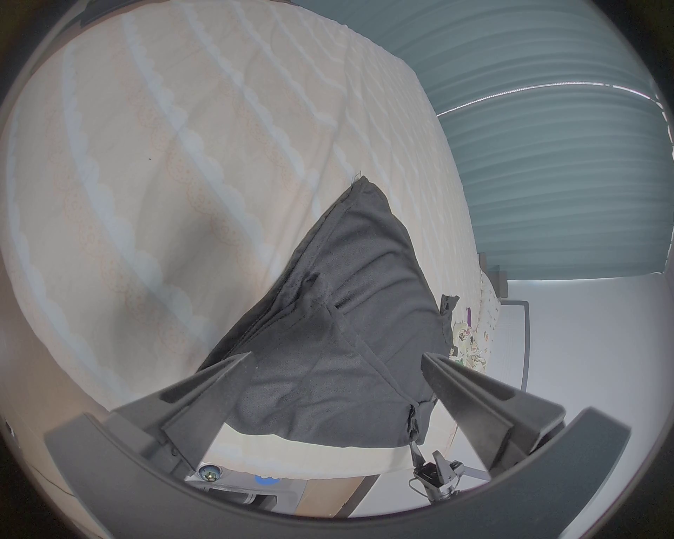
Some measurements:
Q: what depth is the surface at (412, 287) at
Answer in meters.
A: approximately 0.314 m
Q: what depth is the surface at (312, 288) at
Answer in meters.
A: approximately 0.154 m
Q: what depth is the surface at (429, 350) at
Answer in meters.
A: approximately 0.390 m
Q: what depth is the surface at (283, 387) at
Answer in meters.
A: approximately 0.130 m
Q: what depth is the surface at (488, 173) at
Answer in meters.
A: approximately 1.048 m
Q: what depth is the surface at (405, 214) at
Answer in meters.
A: approximately 0.315 m
